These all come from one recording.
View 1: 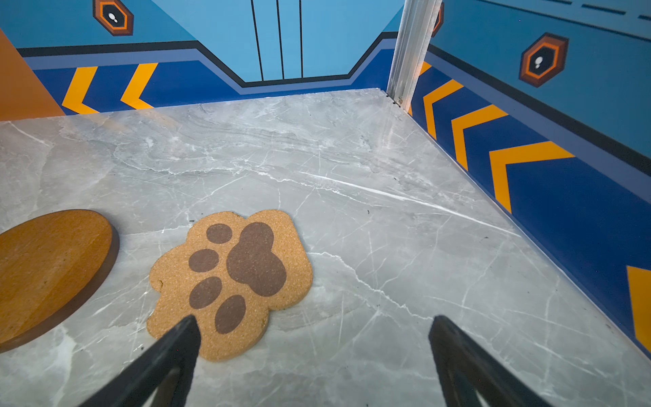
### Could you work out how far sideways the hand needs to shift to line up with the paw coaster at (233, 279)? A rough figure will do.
The lateral offset of the paw coaster at (233, 279) from the gripper fingertips is 7 centimeters left.

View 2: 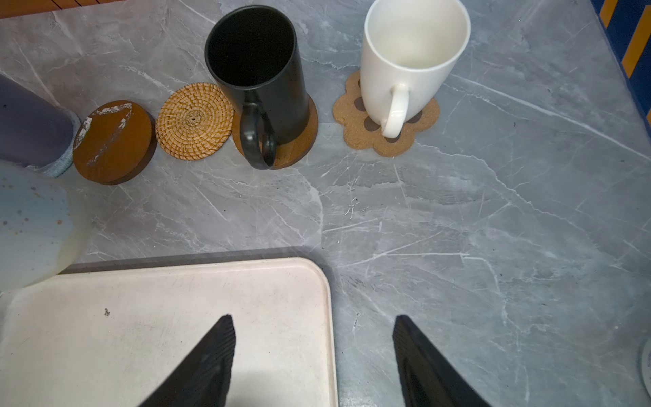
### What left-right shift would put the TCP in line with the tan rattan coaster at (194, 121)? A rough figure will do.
Relative to the jaws, the side-to-side position of the tan rattan coaster at (194, 121) is 17 centimeters left.

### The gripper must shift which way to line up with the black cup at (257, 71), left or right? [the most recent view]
To center on the black cup at (257, 71), the arm must translate left.

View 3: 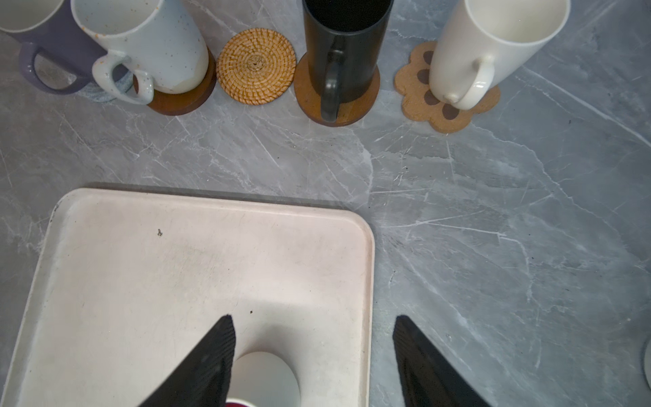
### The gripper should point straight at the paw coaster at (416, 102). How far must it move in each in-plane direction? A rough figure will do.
Depth aside, aligning with the paw coaster at (416, 102) needs a move of 12 centimeters right and 6 centimeters up.

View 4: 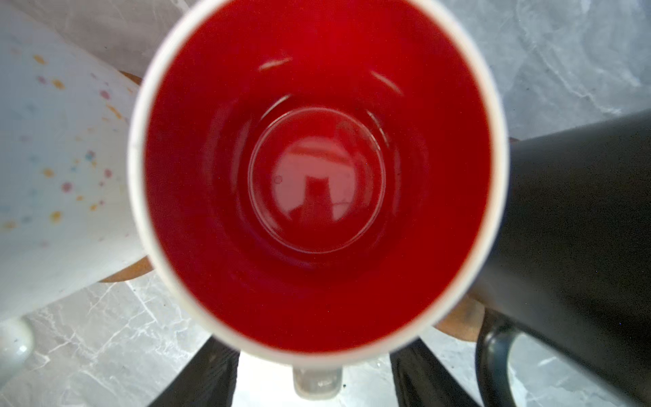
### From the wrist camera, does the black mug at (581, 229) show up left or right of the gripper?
The black mug at (581, 229) lies to the gripper's right.

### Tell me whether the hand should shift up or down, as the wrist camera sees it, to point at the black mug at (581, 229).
In the wrist camera image, pointing straight at the black mug at (581, 229) requires the gripper to move up.

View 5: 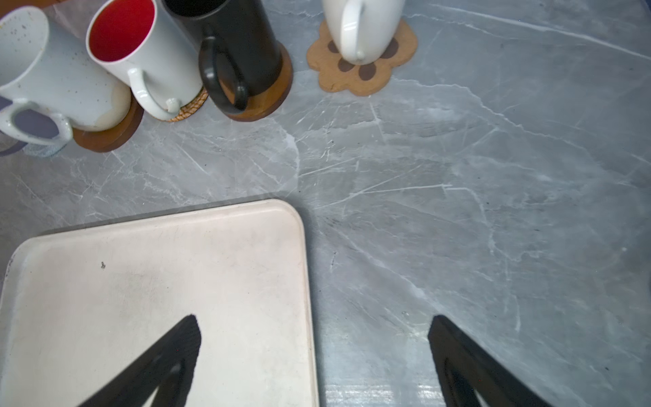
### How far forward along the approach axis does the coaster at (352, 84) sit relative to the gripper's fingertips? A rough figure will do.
Along where the gripper points, the separation between its tips and the coaster at (352, 84) is 23 centimeters.

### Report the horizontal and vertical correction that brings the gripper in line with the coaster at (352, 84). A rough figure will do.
Aligning the claw with the coaster at (352, 84) in the gripper's own frame takes 4 centimeters right and 8 centimeters up.

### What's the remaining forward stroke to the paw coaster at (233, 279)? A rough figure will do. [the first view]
Moving straight along its axis, the tool tip reaches the level of the paw coaster at (233, 279) after 7 centimeters.

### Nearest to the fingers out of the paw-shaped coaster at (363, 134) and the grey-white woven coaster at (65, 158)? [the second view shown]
Among the paw-shaped coaster at (363, 134) and the grey-white woven coaster at (65, 158), the end effector's fingertips are closer to the paw-shaped coaster.

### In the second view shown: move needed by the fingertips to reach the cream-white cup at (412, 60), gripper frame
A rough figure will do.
In the tool frame, the cream-white cup at (412, 60) is offset from the fingertips by 9 centimeters right, 10 centimeters up and 21 centimeters forward.

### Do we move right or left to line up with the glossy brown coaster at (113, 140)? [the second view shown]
The side of the gripper that the glossy brown coaster at (113, 140) is on is the left.

